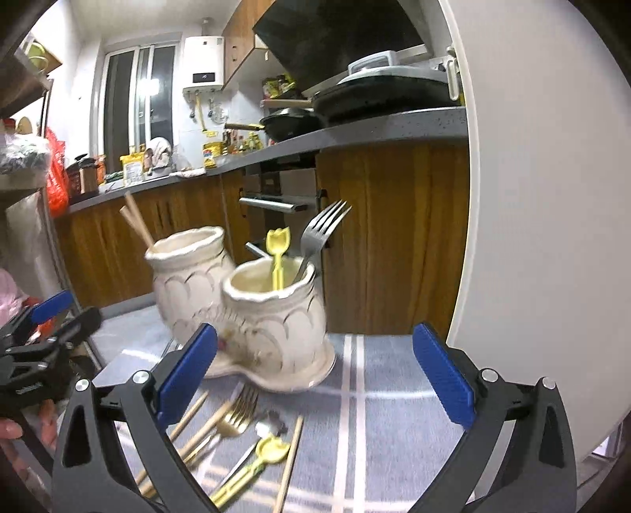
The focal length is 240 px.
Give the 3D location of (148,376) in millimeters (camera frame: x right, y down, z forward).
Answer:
(-55, 39, 60)

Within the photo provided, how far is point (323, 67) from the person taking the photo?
1.002m

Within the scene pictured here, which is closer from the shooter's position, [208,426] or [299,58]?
[208,426]

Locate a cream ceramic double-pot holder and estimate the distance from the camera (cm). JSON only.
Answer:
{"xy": [271, 316], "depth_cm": 18.0}

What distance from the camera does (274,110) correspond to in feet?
5.286

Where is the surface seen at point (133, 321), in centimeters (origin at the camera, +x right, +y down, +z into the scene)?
(-111.5, 38.7, 116.7)

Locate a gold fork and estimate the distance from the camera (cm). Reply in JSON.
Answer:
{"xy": [232, 418], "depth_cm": 18.6}

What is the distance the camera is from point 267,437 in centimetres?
16.6

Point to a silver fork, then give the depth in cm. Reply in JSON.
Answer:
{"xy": [322, 233], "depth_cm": 21.0}

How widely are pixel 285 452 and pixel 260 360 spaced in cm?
8.5

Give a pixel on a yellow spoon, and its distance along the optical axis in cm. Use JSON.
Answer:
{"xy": [264, 454], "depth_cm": 14.9}

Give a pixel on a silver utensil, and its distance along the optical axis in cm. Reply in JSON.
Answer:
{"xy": [267, 426], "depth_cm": 17.8}

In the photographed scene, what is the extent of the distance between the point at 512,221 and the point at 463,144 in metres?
0.169

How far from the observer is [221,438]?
164 mm

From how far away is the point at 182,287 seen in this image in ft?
0.610

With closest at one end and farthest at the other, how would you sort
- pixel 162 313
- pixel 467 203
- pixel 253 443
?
pixel 253 443 → pixel 162 313 → pixel 467 203

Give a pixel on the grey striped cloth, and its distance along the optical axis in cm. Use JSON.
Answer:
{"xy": [394, 395], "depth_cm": 20.1}

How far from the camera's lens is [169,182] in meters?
1.218

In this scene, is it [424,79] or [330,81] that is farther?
[330,81]

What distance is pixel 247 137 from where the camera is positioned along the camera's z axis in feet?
5.371

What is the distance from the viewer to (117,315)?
120.2 centimetres

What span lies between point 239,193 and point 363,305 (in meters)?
0.868

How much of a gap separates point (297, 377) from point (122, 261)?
1.514m
